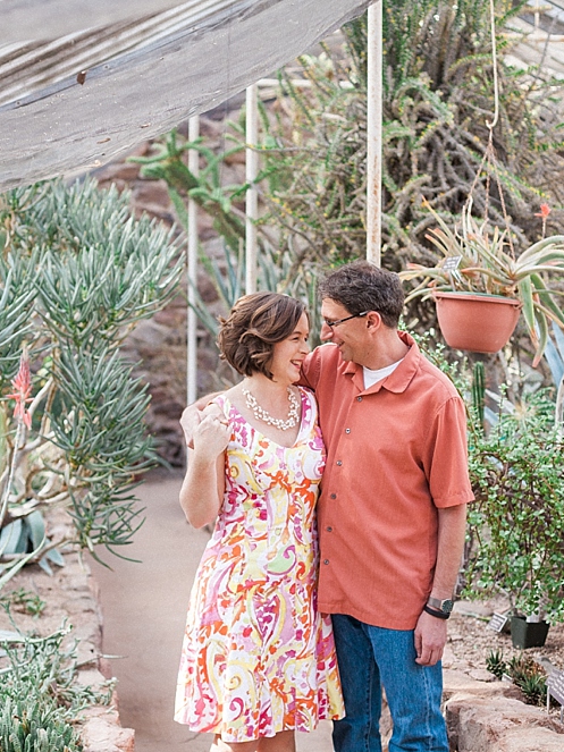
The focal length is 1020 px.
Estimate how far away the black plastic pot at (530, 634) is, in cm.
347.7
